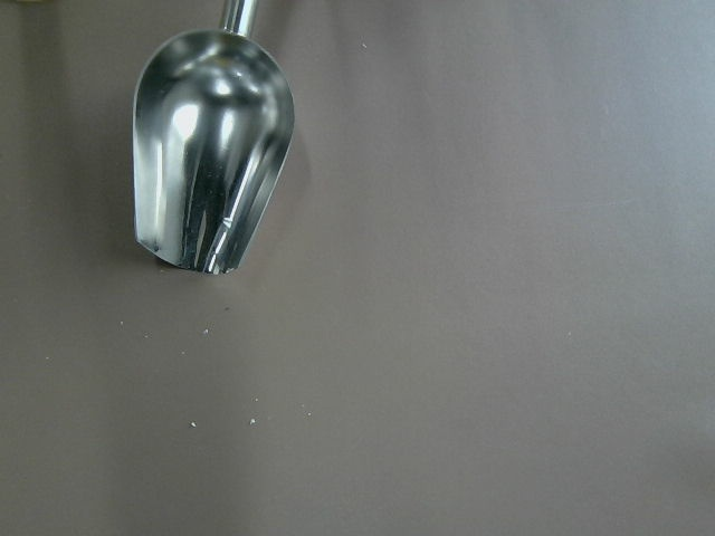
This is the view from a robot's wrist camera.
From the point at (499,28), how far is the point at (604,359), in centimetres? roughly 23.7 cm
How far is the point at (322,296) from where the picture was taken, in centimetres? roughly 34.9 cm
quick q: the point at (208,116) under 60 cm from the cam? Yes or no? yes
